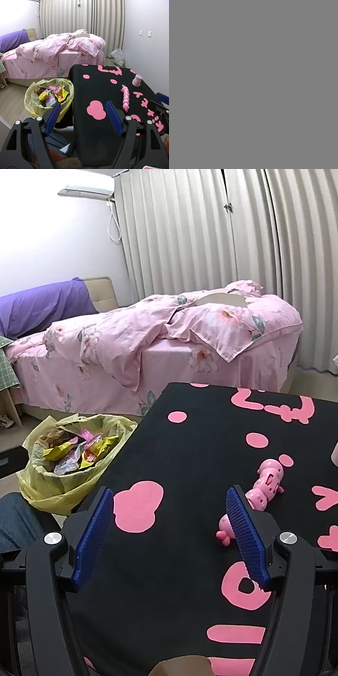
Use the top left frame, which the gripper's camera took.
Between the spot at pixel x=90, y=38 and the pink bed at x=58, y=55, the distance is 34.5 centimetres.
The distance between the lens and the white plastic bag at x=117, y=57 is 176.0 centimetres.
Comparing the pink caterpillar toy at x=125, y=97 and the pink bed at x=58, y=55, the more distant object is the pink bed.
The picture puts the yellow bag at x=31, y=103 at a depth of 31.9 centimetres.
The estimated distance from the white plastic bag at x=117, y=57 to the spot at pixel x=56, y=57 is 157.6 centimetres.
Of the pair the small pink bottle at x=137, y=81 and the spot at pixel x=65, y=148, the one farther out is the small pink bottle at x=137, y=81.
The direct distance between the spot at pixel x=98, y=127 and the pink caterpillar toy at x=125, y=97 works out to 18.4 centimetres.
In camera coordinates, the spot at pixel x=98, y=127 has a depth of 23.2 centimetres.
